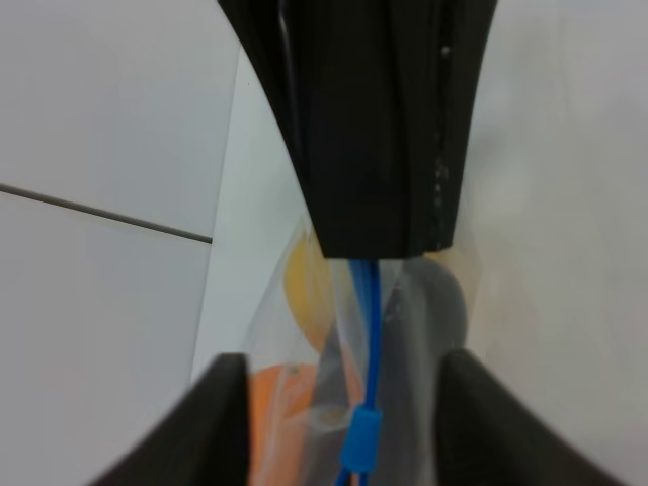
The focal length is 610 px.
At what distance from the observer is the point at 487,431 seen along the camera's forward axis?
9.2 centimetres

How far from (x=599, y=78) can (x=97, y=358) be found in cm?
39.5

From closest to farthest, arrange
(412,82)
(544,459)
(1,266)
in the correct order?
(544,459) → (412,82) → (1,266)

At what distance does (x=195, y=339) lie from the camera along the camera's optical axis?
53.4cm

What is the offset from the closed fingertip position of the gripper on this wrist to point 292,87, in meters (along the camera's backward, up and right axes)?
(-0.007, 0.064, -0.011)

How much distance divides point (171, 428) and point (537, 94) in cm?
26.2

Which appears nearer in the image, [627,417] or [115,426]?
[627,417]

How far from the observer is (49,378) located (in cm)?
45.2

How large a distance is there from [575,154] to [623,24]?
0.059m

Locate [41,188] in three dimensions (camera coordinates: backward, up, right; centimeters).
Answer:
(-47.8, 4.5, -22.2)

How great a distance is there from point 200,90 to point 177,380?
27.3 centimetres

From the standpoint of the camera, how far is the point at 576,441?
244mm

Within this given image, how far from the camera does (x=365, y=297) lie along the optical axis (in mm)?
147

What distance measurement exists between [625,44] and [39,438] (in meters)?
0.436

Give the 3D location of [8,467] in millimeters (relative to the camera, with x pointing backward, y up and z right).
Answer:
(-423, -151, -220)

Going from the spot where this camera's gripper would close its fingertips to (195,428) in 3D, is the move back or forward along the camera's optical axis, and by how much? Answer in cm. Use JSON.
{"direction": "back", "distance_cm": 3.3}

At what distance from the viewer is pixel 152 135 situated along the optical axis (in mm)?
549

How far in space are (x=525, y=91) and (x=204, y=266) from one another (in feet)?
1.114

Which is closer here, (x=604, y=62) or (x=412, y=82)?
(x=412, y=82)

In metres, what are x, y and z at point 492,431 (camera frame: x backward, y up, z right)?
(-0.090, -0.027, 0.024)

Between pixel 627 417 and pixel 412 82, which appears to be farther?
pixel 627 417

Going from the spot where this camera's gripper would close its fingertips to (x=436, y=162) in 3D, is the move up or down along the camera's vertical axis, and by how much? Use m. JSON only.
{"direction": "up", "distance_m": 0.048}

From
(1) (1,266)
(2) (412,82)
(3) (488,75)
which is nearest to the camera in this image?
(2) (412,82)

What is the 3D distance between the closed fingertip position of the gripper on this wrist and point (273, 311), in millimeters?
325

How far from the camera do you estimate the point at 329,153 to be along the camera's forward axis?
13.2 centimetres

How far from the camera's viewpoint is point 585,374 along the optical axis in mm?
247

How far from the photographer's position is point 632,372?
9.18 inches
